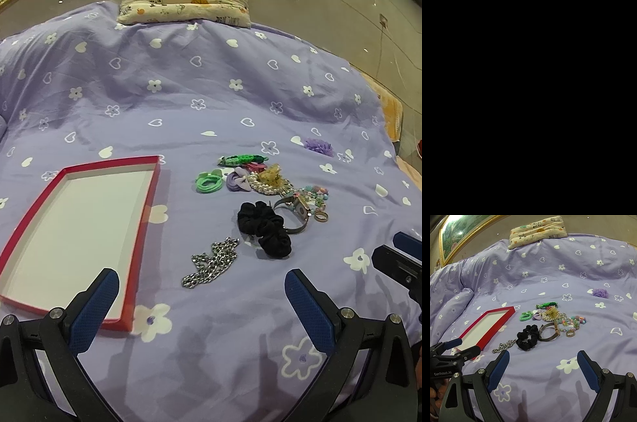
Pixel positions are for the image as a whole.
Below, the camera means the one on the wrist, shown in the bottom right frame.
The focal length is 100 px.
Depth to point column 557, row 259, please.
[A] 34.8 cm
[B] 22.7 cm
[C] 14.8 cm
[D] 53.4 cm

D

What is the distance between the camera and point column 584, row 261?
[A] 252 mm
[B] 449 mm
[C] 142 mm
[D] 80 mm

B

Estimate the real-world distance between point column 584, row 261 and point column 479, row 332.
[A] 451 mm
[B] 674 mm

B

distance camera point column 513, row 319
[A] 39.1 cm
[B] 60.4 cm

A

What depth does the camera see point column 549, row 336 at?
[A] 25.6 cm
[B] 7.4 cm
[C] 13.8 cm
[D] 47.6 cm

A

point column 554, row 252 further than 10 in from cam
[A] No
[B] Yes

B

